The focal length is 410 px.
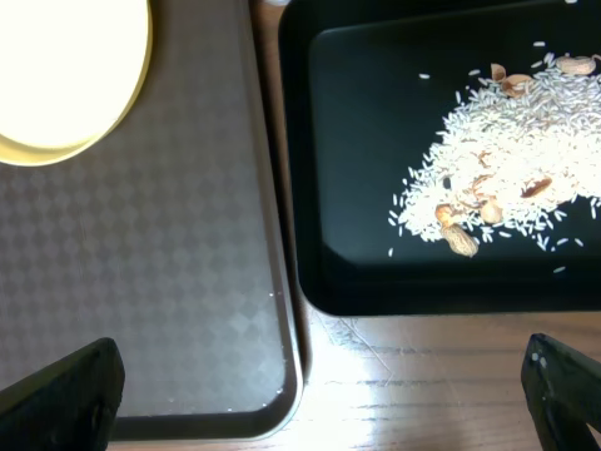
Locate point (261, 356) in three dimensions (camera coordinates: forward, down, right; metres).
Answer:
(0.293, 0.094, -0.028)

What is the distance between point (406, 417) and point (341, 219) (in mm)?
145

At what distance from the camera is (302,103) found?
0.26 metres

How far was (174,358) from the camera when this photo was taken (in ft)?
1.01

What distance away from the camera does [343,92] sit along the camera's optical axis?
0.26 m

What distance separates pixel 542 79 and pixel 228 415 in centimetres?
30.9

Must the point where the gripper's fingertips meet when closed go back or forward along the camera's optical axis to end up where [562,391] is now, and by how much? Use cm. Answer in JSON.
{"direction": "back", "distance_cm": 1.8}

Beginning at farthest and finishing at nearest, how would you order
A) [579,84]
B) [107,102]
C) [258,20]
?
1. [107,102]
2. [258,20]
3. [579,84]

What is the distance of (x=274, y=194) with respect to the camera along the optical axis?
0.899 feet

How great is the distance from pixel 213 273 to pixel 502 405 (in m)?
0.22

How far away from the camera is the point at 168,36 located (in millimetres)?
279

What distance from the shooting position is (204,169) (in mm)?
285

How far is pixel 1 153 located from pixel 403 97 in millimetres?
287

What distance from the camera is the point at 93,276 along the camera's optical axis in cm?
31.2

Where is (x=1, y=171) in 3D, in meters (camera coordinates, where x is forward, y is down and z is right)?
(0.317, -0.042, -0.229)

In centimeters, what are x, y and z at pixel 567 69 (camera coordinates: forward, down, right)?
(23.2, -9.2, 15.8)

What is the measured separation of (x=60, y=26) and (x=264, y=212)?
19.8 centimetres

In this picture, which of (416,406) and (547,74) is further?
(416,406)

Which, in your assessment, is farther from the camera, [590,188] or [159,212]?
[159,212]

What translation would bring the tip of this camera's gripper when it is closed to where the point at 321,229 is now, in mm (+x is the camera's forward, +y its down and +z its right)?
(179, -31, 11)

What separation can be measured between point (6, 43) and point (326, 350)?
320 mm

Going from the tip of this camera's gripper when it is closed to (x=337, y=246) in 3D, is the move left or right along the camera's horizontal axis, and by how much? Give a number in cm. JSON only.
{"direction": "right", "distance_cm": 2.2}

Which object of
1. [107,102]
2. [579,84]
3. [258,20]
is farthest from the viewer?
[107,102]

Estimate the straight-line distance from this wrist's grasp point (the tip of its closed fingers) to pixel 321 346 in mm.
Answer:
197

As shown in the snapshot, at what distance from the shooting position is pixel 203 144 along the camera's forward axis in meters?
0.28

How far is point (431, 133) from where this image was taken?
25.2cm

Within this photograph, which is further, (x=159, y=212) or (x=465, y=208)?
(x=159, y=212)
